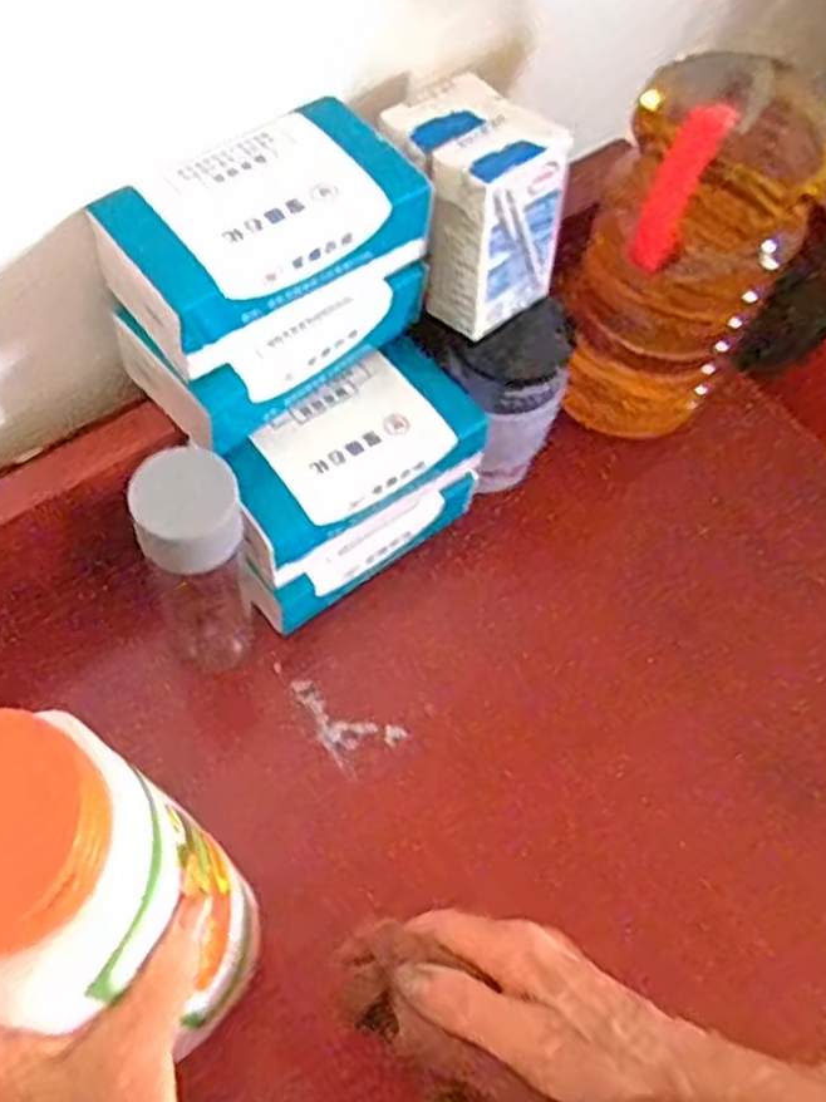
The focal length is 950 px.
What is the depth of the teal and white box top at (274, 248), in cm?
49.7
